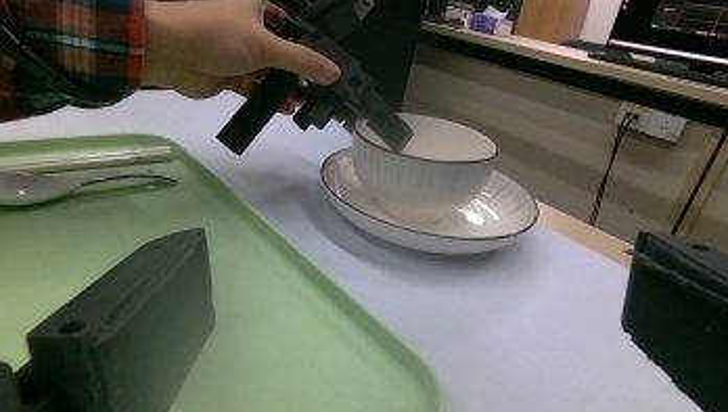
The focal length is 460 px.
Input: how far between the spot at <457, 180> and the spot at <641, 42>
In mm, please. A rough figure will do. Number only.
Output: 1771
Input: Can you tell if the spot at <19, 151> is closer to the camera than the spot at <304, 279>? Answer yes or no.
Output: No.
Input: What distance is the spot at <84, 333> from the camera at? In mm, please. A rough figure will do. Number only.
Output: 55
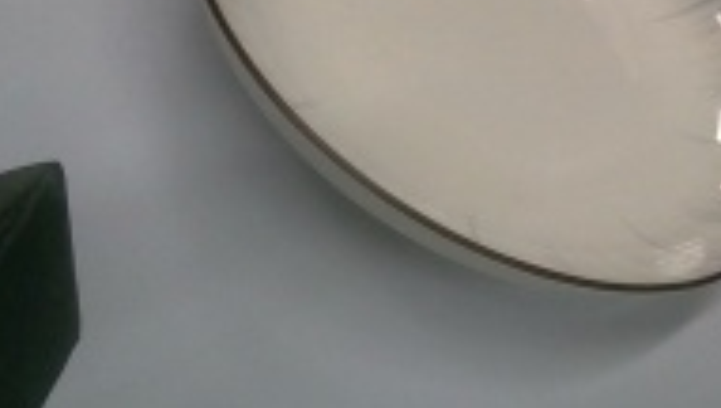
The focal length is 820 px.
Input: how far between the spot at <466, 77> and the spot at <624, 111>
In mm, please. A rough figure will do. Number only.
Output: 53
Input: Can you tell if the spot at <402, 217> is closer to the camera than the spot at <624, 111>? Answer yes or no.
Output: Yes.
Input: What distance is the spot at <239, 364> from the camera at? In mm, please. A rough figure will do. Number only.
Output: 164
